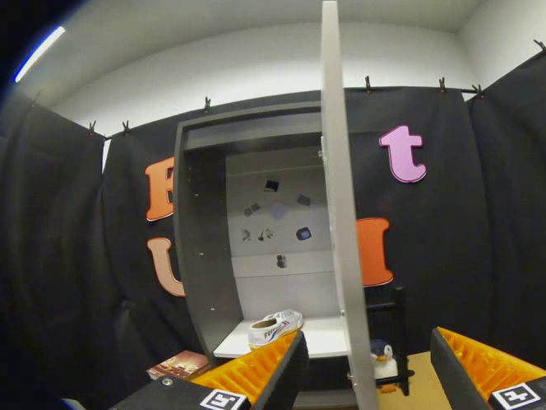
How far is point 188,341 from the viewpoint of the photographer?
44.06 inches

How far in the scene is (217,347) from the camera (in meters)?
0.621

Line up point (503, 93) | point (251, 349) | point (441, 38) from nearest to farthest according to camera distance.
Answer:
point (251, 349) → point (503, 93) → point (441, 38)

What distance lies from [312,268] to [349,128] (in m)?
0.667

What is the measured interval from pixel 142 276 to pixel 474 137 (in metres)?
1.733

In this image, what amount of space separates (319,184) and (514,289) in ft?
3.157

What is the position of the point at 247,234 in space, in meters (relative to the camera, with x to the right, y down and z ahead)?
(-0.090, 0.109, 0.906)

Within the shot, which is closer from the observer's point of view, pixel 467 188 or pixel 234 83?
pixel 467 188

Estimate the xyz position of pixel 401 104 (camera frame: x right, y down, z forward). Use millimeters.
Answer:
(537, -539, 1040)

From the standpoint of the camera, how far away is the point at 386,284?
36.61 inches

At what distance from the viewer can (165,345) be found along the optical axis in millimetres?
1132

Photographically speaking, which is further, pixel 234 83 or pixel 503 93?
pixel 234 83

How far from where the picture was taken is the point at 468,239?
880 mm

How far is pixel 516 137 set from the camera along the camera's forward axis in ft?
2.468

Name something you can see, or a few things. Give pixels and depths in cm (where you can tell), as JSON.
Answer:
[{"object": "black stand", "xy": [395, 327]}, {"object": "reddish box", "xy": [180, 365], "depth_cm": 83.7}, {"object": "small penguin toy", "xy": [381, 360], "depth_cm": 63.1}, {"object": "white shoe", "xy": [274, 327], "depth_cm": 61.9}, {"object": "grey shoe cabinet", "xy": [202, 245], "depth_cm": 70.9}]

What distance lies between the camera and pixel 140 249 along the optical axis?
118.0 cm

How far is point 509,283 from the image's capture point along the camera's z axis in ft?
2.443

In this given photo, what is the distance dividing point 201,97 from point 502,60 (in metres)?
1.671
